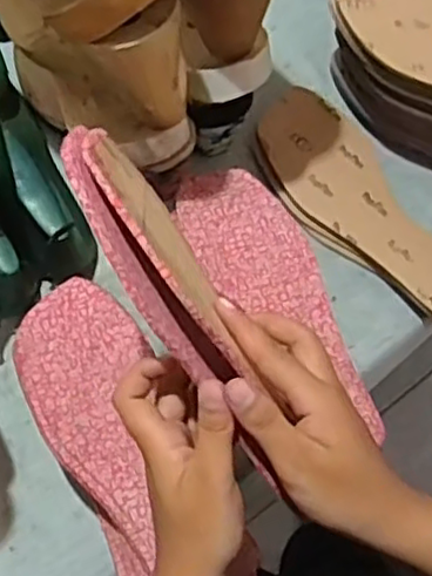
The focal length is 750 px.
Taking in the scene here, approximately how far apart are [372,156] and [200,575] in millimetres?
423

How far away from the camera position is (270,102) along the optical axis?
27.18 inches

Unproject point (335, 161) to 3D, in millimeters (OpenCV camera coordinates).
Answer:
(102, -107, 663)

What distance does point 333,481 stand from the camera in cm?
36.8

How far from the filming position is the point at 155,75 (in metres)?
0.488

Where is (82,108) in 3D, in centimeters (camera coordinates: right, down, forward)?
(-10.5, -13.9, 60.6)

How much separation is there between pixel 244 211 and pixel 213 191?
2.9 cm

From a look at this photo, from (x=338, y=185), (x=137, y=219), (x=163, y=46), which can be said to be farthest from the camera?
(x=338, y=185)

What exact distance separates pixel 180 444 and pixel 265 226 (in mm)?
233

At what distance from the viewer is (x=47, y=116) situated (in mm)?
684

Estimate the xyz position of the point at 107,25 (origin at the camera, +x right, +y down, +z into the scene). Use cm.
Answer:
(-6.3, -15.0, 45.1)

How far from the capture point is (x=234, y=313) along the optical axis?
0.402m

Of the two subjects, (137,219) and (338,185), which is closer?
(137,219)

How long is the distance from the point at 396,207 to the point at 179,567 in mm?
391

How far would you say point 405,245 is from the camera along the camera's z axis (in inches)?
25.02

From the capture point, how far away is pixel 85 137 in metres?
0.395

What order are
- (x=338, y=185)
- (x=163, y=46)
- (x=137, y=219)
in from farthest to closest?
(x=338, y=185) → (x=163, y=46) → (x=137, y=219)

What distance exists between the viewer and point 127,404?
397mm

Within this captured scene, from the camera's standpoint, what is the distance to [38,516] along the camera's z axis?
0.559 metres

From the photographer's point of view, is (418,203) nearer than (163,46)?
No

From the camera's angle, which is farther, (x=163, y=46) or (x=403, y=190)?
(x=403, y=190)

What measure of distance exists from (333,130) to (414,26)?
0.335 ft

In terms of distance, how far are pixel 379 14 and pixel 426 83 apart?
0.072 metres
